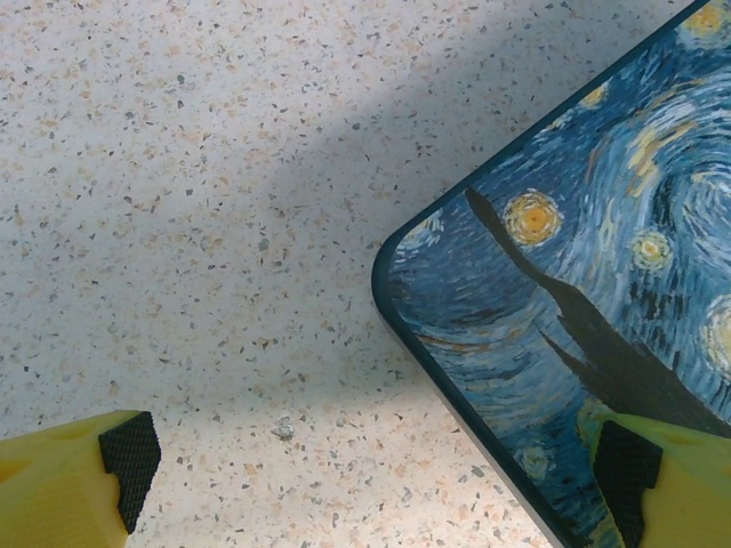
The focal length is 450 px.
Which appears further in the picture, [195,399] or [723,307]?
[195,399]

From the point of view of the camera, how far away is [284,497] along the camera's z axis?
0.161 meters

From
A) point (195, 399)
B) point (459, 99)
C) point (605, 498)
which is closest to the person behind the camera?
point (605, 498)

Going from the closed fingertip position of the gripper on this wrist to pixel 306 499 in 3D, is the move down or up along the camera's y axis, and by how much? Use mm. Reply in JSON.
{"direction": "down", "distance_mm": 48}

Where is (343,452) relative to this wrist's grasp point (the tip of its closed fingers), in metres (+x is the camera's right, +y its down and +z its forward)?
(-0.009, 0.032, 0.070)

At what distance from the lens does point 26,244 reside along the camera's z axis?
180 millimetres

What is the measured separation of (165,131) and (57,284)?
76 millimetres

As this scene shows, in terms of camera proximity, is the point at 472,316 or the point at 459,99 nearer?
the point at 472,316

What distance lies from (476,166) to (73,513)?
0.167m

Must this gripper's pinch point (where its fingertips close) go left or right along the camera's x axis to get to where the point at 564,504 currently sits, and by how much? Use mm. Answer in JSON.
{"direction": "right", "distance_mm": 41}

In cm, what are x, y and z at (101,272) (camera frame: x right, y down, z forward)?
(-10.6, 0.0, 17.7)

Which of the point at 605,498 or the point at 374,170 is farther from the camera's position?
the point at 374,170

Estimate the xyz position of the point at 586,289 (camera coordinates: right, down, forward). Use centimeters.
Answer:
(5.0, 0.4, 10.0)

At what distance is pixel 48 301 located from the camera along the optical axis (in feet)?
0.576

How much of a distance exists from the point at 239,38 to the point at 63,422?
0.174 meters

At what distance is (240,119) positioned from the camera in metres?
0.188

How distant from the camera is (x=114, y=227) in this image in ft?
0.593

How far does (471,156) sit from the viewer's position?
184mm

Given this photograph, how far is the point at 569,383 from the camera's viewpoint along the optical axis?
3.80 inches

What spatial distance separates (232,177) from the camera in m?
0.184

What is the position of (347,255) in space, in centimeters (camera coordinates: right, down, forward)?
(-0.7, -0.7, 17.7)

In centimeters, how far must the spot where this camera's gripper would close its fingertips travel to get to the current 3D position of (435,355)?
2.2

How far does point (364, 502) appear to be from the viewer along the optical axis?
0.160 metres

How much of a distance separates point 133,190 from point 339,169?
0.283ft

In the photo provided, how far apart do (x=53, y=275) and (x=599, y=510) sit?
7.89 inches

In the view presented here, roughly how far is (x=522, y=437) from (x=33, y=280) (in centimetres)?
18.9

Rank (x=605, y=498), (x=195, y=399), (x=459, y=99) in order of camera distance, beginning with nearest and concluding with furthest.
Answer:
(x=605, y=498)
(x=195, y=399)
(x=459, y=99)
